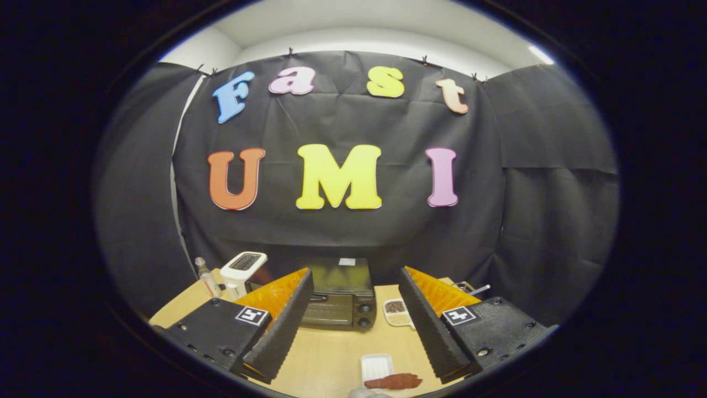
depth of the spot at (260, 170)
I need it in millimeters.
roughly 692 millimeters
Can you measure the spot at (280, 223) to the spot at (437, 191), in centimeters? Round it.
roughly 71 centimeters
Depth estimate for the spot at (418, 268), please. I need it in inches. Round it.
roughly 30 inches
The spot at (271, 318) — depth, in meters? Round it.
roughly 0.06 meters
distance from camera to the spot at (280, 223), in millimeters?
roughly 713 millimeters
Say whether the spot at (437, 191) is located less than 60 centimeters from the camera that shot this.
no
